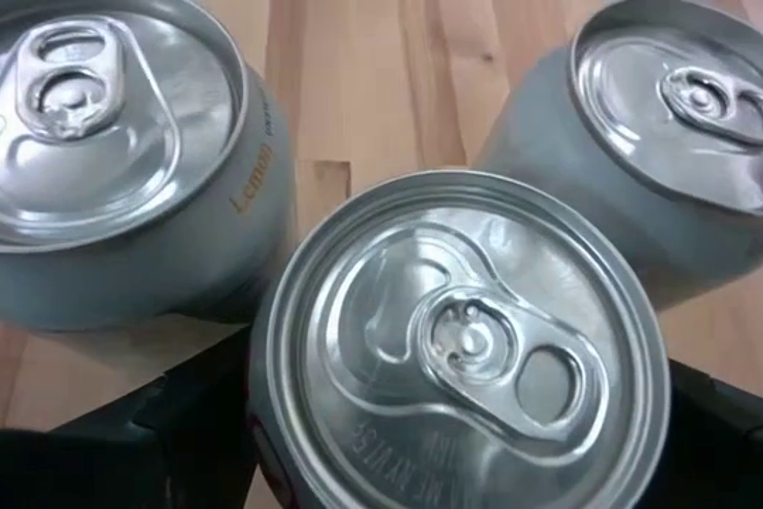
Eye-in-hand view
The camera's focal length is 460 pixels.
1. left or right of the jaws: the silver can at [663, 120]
Right, as far as I can tell.
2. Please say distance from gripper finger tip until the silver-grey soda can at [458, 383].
Looks like 4.1 cm.
